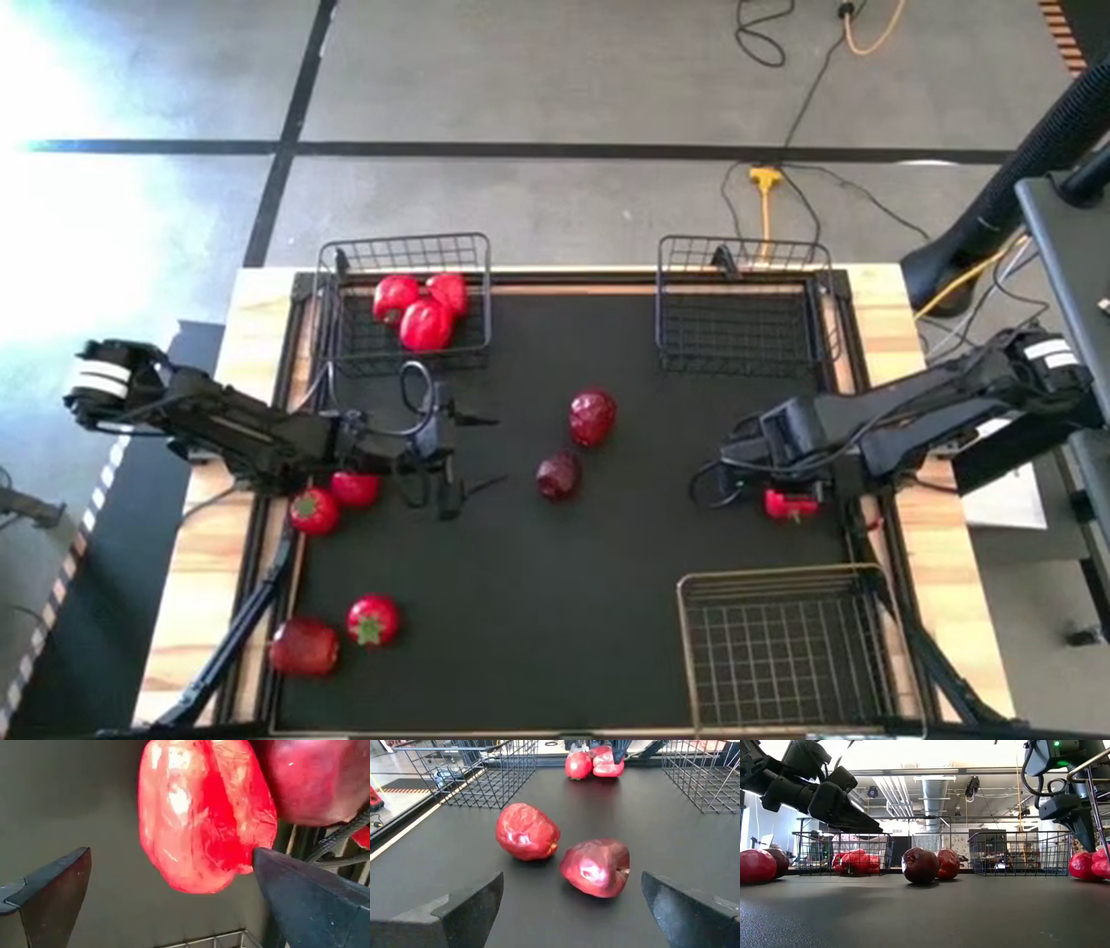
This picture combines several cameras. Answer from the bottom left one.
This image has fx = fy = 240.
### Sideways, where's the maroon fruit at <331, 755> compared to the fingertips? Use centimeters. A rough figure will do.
8 centimeters to the right

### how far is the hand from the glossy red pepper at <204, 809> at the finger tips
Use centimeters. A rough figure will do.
about 3 centimeters

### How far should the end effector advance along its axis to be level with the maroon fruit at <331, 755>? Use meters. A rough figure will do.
about 0.03 meters

